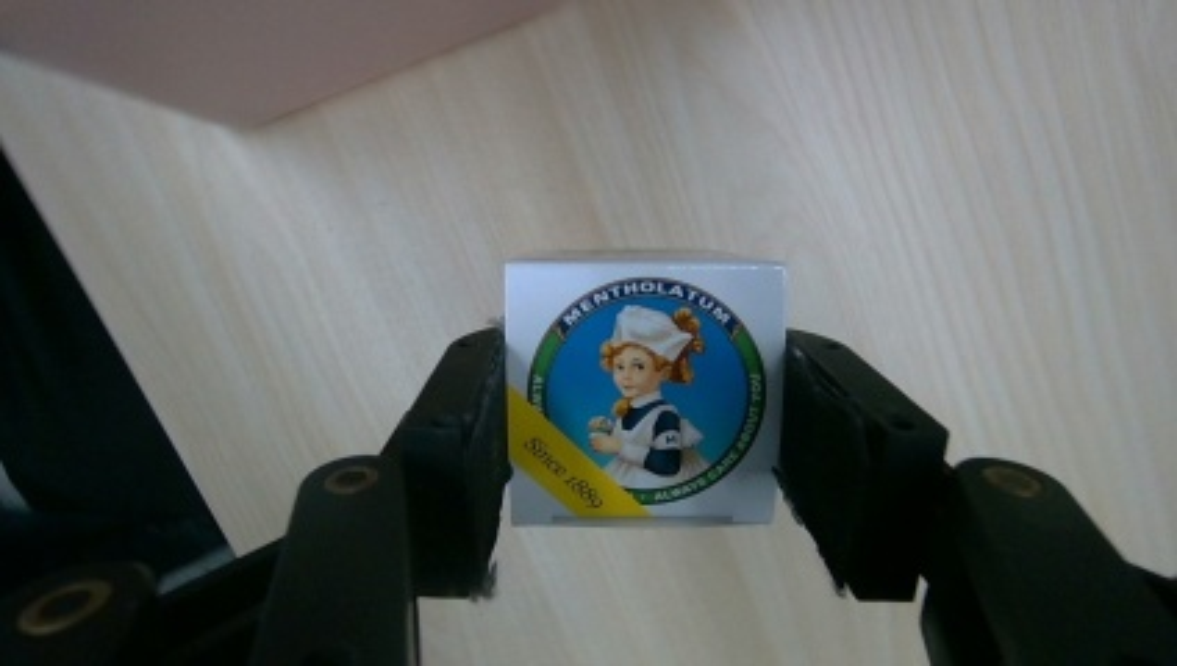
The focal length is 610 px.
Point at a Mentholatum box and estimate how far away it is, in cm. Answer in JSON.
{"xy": [642, 331], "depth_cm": 8.9}
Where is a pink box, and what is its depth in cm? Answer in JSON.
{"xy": [234, 62], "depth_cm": 16.7}
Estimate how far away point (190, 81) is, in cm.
16.7
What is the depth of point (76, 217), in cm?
22.1
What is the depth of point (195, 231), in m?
0.225
